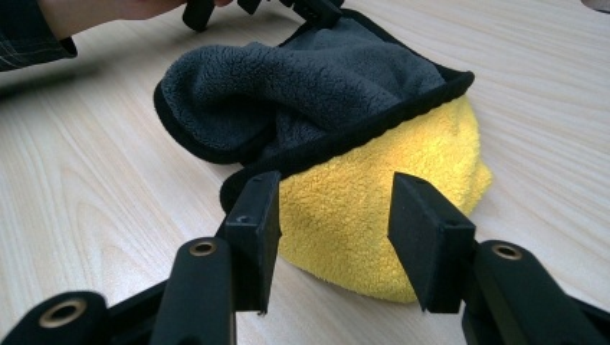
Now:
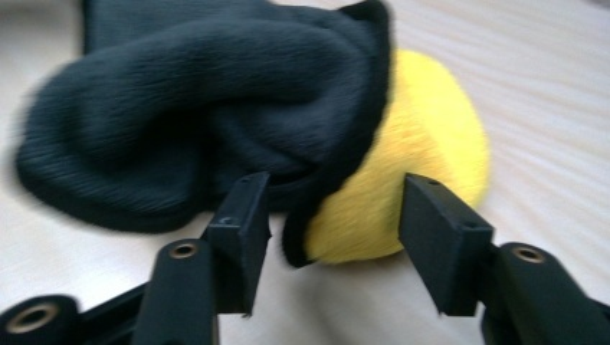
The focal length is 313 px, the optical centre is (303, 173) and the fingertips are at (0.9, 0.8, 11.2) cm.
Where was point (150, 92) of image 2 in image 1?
[229, 79]
